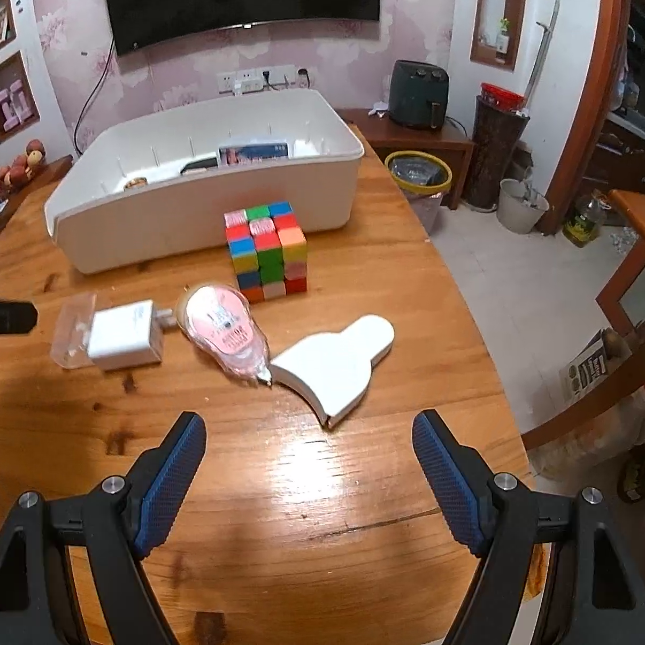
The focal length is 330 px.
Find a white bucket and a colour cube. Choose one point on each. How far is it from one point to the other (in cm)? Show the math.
White bucket: pixel (517, 216), depth ≈ 124.3 cm
Colour cube: pixel (265, 238), depth ≈ 22.8 cm
Offset in the image plane ≈ 108.8 cm
Depth offset = 124.3 − 22.8 = 101.5 cm
Distance = √(offset in the image plane² + depth offset²) = √(108.8² + 101.5²) = 148.8 cm
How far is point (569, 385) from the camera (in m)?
0.828
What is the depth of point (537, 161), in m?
1.185
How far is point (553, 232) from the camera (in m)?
1.310
